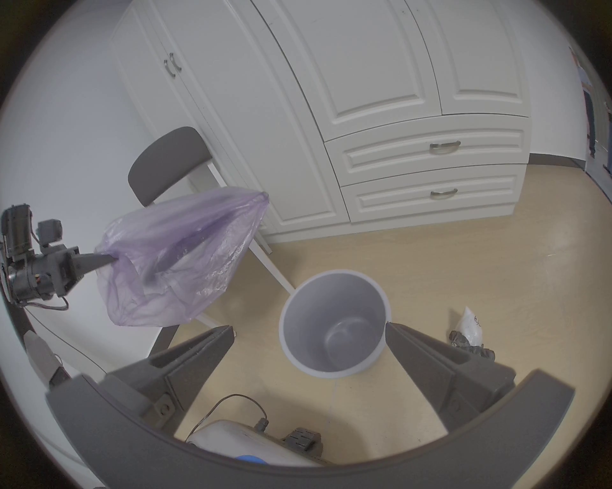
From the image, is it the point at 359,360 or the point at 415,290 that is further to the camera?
the point at 415,290

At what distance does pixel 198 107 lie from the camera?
0.468m

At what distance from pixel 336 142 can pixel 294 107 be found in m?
0.181

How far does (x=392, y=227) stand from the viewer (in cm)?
70.0

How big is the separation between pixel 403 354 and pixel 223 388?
0.735m

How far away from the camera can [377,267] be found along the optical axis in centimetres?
61.0

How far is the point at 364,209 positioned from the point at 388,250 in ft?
0.655

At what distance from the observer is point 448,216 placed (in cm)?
56.6

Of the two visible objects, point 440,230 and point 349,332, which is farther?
point 440,230

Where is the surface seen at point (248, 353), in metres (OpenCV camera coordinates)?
(-0.226, 0.423, 0.556)

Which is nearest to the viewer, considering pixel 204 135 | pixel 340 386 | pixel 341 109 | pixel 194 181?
pixel 340 386

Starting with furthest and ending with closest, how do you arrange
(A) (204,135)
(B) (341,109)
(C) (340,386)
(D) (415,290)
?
(A) (204,135) > (D) (415,290) > (B) (341,109) > (C) (340,386)

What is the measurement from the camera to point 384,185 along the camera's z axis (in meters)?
0.563

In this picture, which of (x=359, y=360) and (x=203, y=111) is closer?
(x=359, y=360)

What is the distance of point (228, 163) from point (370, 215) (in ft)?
2.195

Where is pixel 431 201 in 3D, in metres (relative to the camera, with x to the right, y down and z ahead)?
(0.494, -0.171, 0.543)

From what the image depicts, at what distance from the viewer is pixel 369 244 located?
2.309 feet

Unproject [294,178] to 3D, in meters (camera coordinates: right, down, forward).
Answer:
(-0.047, -0.270, 0.644)

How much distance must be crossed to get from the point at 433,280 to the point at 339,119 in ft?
2.004

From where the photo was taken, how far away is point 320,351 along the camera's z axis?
16.99 inches

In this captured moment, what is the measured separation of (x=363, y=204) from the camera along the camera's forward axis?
2.131 feet

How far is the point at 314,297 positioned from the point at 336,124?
0.528m

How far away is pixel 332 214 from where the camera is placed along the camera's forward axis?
28.67 inches
